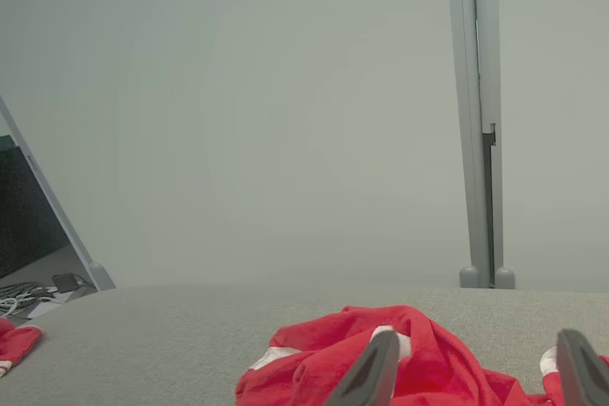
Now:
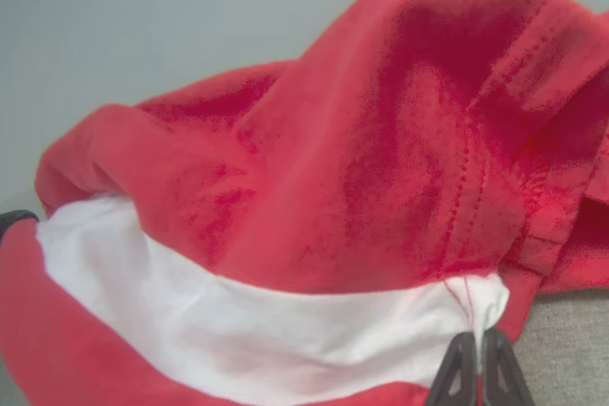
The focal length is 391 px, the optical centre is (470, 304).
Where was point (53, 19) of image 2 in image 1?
[235, 163]
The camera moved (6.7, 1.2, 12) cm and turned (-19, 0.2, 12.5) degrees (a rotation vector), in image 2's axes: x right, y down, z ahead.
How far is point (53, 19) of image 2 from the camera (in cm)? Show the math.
Same point in image 1: (235, 163)
Lens distortion: too large to triangulate
Depth ≈ 52.8 cm
